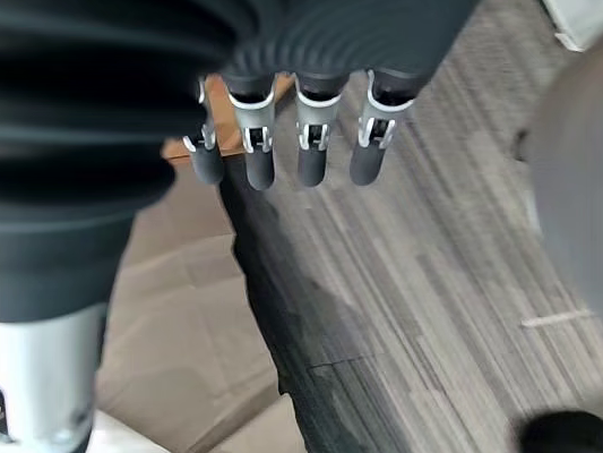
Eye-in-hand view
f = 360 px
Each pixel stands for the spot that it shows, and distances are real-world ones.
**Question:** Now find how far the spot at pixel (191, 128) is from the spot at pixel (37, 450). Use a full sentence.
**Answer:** The distance from the spot at pixel (37, 450) to the spot at pixel (191, 128) is 11 cm.

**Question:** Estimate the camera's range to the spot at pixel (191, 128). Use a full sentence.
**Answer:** Relative to the camera, the spot at pixel (191, 128) sits at a depth of 7 cm.

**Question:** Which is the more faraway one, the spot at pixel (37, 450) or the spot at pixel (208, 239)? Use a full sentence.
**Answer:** Comparing how far the spot at pixel (37, 450) and the spot at pixel (208, 239) are from the camera, the farther is the spot at pixel (208, 239).

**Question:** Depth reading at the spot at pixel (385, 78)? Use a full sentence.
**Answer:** The camera sees the spot at pixel (385, 78) at a depth of 10 cm.

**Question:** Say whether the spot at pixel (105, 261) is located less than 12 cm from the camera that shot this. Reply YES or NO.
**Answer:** YES

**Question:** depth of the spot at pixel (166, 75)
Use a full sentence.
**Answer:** The spot at pixel (166, 75) sits 6 cm from the camera.

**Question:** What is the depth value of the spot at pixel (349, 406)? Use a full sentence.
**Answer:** The camera sees the spot at pixel (349, 406) at a depth of 91 cm.

